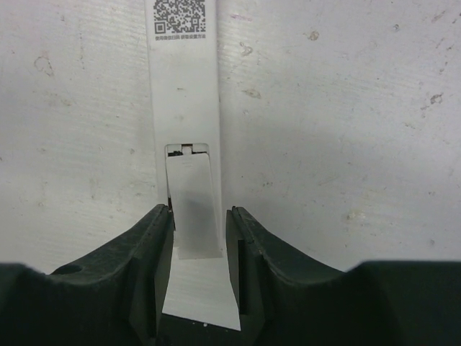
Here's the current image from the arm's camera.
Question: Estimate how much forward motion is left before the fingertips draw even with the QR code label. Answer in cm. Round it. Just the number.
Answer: 7

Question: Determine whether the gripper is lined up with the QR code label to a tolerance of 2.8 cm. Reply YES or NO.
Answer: NO

